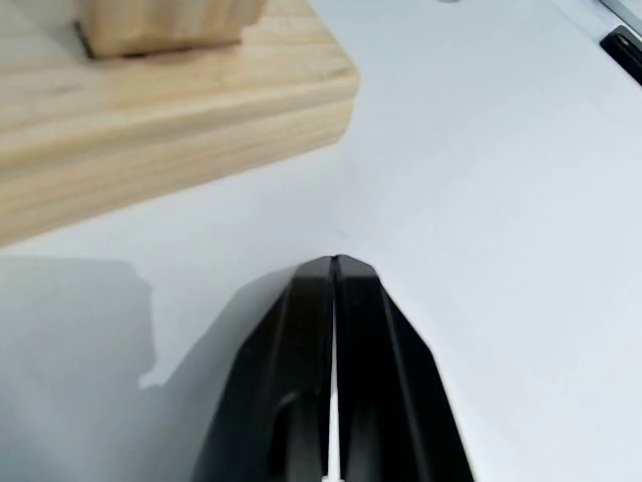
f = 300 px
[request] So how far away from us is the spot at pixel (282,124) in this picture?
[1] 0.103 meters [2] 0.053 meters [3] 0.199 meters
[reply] 1
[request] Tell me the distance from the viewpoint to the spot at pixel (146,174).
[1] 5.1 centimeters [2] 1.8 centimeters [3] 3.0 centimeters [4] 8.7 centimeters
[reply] 4
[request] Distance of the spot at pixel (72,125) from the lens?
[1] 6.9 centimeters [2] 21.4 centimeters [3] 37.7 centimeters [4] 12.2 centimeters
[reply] 1
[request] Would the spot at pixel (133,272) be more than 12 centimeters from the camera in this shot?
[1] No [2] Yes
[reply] 1
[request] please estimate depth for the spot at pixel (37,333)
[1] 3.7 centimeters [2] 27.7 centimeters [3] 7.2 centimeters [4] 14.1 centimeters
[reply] 3
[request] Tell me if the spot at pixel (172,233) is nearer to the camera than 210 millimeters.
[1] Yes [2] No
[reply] 1
